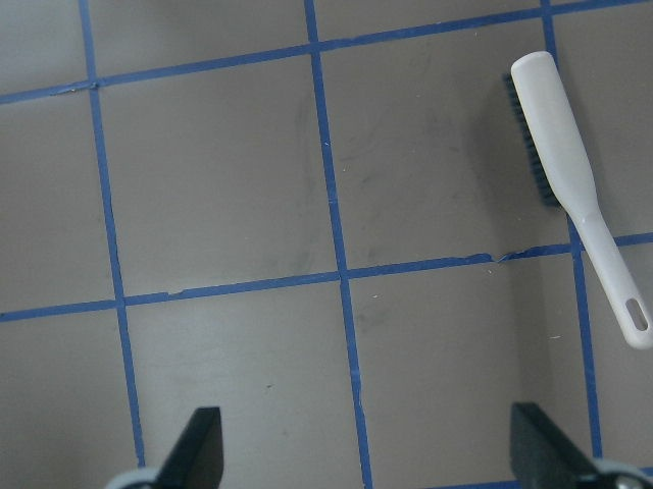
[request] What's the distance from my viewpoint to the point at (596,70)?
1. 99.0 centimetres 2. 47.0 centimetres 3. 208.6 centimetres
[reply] 2.
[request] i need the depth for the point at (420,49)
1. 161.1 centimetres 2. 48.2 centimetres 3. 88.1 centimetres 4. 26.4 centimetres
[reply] 2.
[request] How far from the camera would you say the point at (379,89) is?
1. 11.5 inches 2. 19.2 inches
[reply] 2.
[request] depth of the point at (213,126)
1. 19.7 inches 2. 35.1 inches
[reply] 1.
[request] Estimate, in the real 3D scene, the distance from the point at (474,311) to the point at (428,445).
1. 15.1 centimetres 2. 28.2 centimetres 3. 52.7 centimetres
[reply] 1.
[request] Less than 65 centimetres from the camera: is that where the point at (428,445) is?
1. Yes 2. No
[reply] 1.
